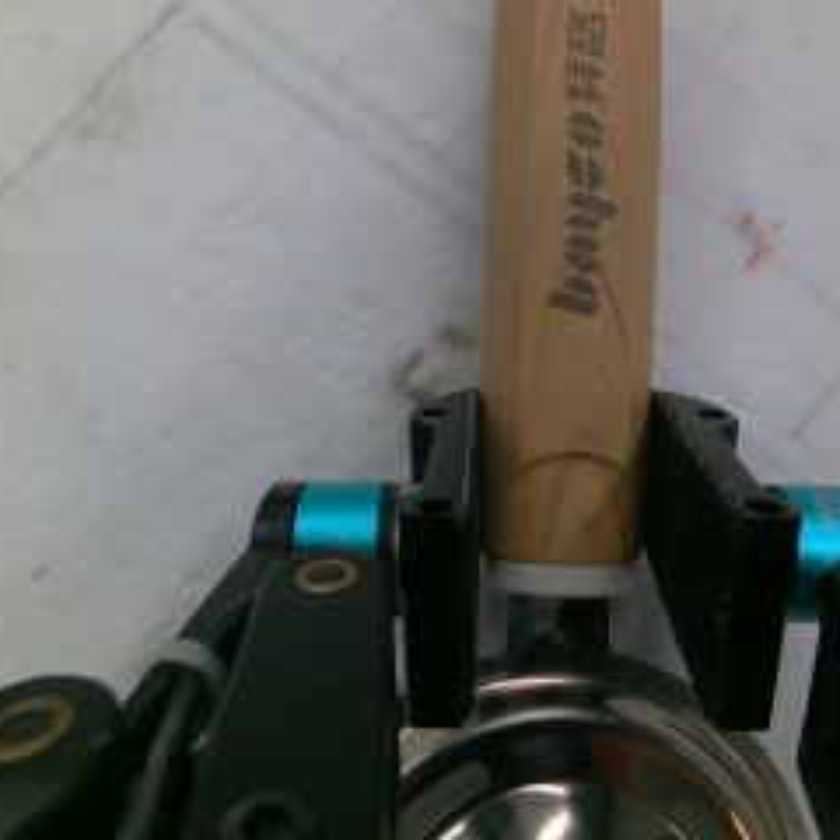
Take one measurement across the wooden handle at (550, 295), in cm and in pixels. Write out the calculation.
Physical size ≈ 1.9 cm
Edge pixels: (487, 293), (652, 299)
Size in the image = √((652 − 487)² + (299 − 293)²) = 165 px
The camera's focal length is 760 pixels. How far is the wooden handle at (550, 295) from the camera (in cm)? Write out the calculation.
Depth = focal length × physical size / size in the image = 760 × 1.9 / 165 = 8.8 cm
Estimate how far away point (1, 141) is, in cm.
13.0
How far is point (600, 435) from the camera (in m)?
0.086
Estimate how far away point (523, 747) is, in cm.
8.7
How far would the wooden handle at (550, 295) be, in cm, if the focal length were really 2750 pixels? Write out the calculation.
Depth = focal length × physical size / size in the image = 2750 × 1.9 / 165 = 31.7 cm
